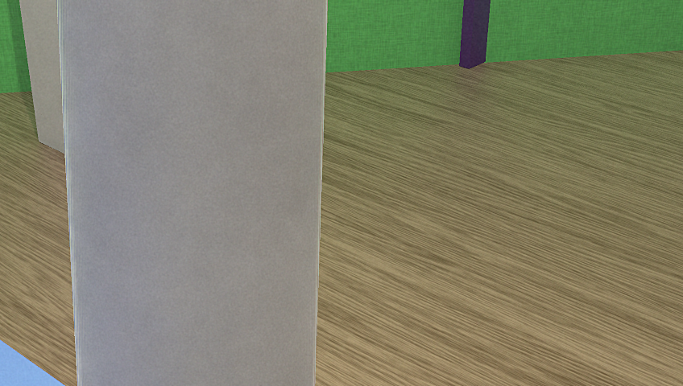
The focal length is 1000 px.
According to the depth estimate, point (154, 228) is 280 mm from the camera.
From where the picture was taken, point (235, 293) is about 289 mm away.
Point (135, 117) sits 271 mm from the camera.
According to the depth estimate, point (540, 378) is 2020 mm from the camera.
